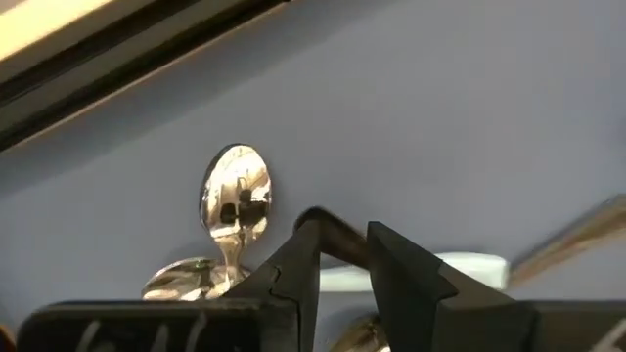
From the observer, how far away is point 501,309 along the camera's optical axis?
0.130 ft

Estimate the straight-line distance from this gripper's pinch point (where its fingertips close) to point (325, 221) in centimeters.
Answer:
3.0

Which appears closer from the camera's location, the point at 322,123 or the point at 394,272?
the point at 394,272

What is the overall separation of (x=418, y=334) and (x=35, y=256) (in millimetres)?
168

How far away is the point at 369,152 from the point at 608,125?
0.11m

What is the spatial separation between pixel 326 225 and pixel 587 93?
0.418 feet

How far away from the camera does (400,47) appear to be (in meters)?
0.13

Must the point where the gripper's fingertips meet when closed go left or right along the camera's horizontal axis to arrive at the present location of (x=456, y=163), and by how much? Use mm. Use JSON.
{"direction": "right", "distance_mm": 53}

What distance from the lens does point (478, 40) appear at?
130 mm

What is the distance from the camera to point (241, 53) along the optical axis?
127mm

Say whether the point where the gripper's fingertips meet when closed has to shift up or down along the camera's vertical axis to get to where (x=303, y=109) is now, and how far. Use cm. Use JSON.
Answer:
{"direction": "up", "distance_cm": 4.9}

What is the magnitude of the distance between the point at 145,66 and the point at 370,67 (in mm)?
91

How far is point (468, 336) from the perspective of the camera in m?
0.05

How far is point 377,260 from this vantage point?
0.09m

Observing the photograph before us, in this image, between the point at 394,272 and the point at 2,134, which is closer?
the point at 394,272

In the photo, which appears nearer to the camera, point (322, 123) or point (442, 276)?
point (442, 276)

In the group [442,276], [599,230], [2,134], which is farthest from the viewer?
[599,230]

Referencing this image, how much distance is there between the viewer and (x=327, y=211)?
0.14m

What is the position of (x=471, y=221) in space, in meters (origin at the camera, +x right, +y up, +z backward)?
(0.073, -0.020, -0.147)

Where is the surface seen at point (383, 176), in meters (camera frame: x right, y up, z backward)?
(0.030, 0.001, -0.141)

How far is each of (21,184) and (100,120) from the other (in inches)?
1.82

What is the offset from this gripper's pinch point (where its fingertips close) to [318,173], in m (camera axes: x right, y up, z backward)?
(-0.009, 0.021, -0.030)

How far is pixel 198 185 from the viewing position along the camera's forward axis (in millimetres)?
139

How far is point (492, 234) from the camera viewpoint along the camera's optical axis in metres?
0.15

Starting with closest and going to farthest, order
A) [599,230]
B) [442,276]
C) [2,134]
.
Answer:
1. [442,276]
2. [2,134]
3. [599,230]

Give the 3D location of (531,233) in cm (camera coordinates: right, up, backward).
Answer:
(10.3, -2.6, -14.9)

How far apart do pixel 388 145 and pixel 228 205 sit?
0.242 ft
